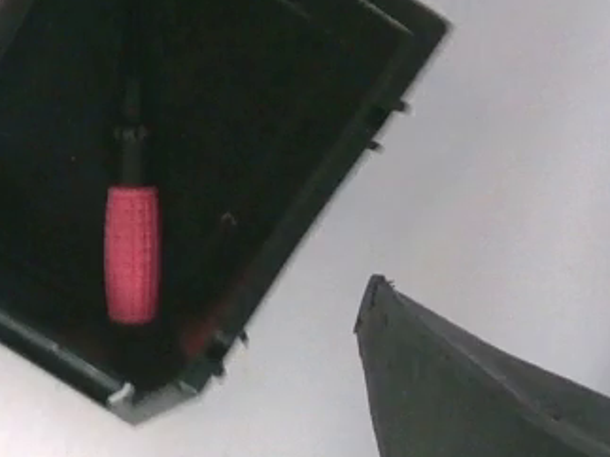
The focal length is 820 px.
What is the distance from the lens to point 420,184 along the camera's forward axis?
0.34 meters

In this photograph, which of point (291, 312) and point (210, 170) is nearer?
point (210, 170)

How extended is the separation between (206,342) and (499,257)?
147 millimetres

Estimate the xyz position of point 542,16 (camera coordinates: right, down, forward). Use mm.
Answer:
(89, -82, 338)

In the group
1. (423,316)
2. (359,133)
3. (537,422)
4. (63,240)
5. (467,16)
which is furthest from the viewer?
(467,16)

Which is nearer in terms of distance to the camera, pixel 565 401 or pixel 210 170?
pixel 565 401

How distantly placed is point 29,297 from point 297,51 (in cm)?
13.6

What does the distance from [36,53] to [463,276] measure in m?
0.19

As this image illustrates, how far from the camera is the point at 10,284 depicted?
29.0 centimetres

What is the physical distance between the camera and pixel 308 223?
0.26m

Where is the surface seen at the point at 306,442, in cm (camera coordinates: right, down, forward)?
(-0.1, 9.1, 35.7)

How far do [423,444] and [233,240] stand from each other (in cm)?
20.3

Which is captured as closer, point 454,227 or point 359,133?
point 359,133

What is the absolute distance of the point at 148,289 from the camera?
0.30 m

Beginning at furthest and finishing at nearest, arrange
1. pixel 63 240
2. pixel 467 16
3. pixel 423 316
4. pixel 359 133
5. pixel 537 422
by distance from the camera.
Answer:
pixel 467 16
pixel 63 240
pixel 359 133
pixel 423 316
pixel 537 422

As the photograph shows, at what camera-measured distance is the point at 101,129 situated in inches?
11.92

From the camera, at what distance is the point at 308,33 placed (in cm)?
31.0

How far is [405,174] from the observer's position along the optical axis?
1.113ft

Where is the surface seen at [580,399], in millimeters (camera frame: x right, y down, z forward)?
(31, 20, 104)

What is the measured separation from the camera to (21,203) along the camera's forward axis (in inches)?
11.83

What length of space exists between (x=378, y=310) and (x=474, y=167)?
0.696ft

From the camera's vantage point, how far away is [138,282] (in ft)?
0.98
